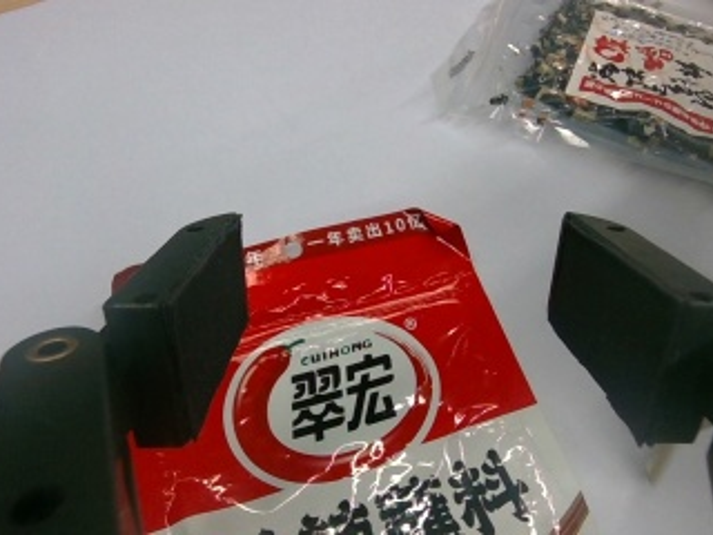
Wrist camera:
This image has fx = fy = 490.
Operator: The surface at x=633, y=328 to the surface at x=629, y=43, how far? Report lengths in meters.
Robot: 0.300 m
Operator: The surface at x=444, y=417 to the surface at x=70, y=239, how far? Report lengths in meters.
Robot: 0.190 m
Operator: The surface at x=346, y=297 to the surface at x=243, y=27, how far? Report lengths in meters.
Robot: 0.219 m
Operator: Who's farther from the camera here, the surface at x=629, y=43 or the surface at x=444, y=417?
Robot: the surface at x=629, y=43
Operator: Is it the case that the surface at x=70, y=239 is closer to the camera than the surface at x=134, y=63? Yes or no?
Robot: yes
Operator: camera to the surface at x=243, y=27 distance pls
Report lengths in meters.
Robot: 0.325 m
